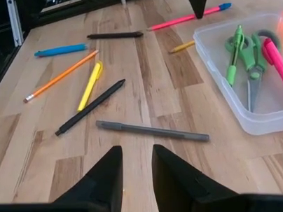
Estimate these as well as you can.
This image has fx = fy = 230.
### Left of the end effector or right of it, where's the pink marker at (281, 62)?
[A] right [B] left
A

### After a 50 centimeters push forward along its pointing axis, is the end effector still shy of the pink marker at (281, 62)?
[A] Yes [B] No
B

